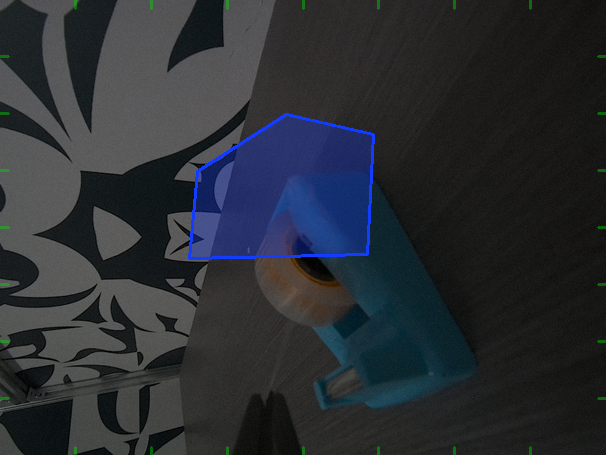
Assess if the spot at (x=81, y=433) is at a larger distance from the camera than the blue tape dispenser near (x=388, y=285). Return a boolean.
true

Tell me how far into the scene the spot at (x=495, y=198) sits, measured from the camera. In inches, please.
4.1 inches

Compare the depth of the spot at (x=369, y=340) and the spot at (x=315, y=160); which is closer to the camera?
the spot at (x=369, y=340)

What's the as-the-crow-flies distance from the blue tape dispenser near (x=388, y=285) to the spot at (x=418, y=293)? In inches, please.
0.5 inches

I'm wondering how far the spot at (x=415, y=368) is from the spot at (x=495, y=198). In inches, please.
2.3 inches

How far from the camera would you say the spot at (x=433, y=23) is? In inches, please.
5.0 inches

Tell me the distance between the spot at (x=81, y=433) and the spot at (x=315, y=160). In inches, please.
38.7 inches

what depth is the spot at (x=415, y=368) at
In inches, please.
4.0 inches

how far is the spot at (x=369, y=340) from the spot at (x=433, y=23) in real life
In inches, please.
4.7 inches

